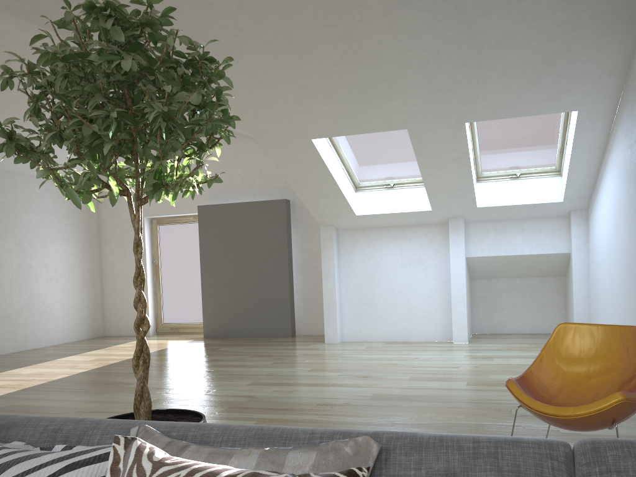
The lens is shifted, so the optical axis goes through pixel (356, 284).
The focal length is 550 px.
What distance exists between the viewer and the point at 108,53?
60.3 inches

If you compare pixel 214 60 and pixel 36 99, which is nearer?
pixel 36 99

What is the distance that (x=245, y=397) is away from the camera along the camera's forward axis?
15.5 ft

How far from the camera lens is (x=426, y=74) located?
4883 mm

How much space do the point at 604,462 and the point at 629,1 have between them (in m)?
4.07

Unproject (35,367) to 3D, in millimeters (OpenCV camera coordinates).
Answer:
(-4001, 1036, 6869)

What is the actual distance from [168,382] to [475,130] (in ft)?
14.1

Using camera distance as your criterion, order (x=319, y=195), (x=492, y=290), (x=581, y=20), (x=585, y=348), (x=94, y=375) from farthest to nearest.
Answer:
(x=492, y=290) > (x=319, y=195) > (x=94, y=375) > (x=581, y=20) > (x=585, y=348)

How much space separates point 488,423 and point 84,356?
6.16 m

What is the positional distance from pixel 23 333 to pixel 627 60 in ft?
29.0

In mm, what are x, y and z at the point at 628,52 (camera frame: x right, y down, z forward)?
(2224, -1890, 4495)

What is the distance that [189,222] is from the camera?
32.6 ft

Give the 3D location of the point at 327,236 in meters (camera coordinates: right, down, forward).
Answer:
(-0.41, -0.68, 7.98)

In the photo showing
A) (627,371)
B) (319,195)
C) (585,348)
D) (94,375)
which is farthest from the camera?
(319,195)

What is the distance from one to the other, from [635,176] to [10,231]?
8503 millimetres

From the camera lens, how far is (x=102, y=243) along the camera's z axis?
1023cm

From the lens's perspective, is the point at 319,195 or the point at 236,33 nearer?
the point at 236,33

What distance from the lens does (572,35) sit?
14.3 feet

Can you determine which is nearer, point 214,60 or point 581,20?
point 214,60

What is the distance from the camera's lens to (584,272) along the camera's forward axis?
23.2 ft

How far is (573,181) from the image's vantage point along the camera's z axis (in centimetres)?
644

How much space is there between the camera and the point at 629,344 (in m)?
2.88

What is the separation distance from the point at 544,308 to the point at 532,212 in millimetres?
1685
